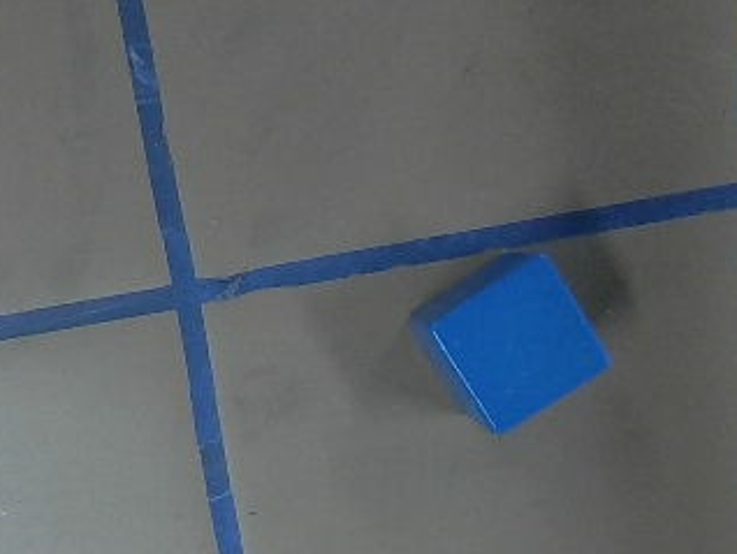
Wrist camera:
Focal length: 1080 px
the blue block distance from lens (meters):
0.39
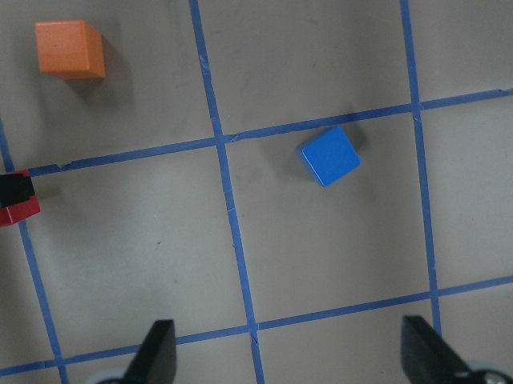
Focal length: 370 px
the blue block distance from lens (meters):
0.40
